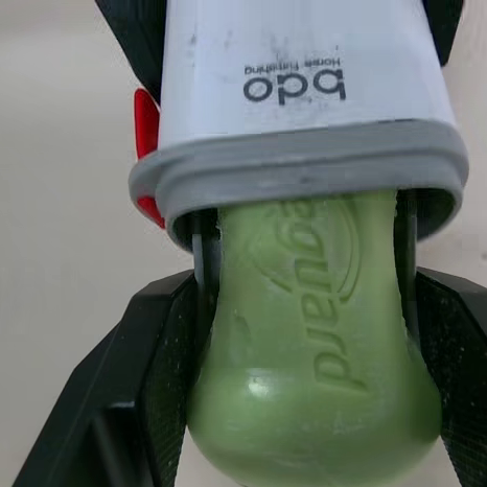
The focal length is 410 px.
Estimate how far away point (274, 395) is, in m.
0.071
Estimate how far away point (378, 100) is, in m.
0.074
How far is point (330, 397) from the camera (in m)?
0.070
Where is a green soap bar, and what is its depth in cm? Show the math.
Position in the image: (316, 397)
Endpoints: (205, 357), (409, 338)
Size in pixels = √((409 - 205)² + (357 - 338)²) = 205 px
Actual size ≈ 3.8 cm
Distance = focal length × actual size / size in pixels = 410 × 3.8 / 205 = 7.6 cm
